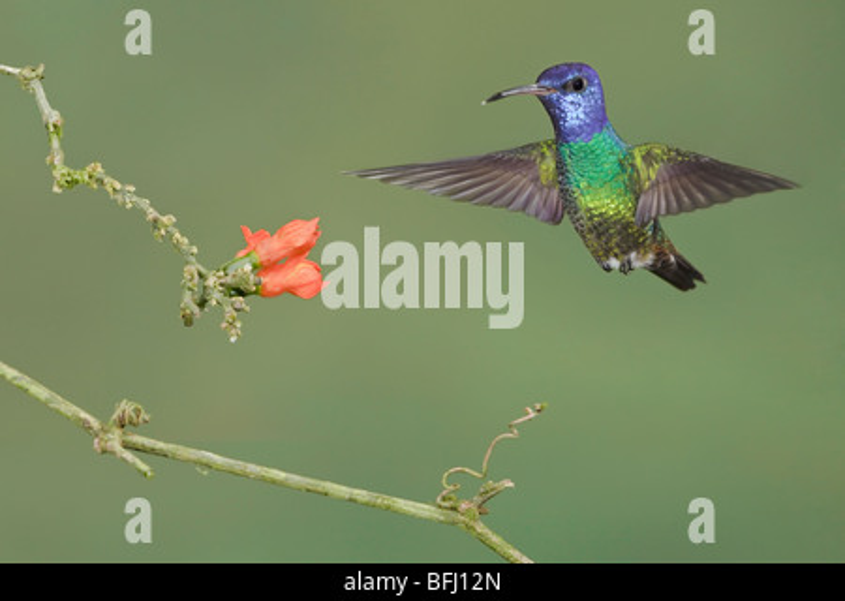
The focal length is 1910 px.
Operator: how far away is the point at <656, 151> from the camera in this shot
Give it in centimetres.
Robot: 51.5
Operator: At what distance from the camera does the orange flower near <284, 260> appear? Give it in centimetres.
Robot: 43.1
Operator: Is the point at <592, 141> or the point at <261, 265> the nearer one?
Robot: point at <261, 265>
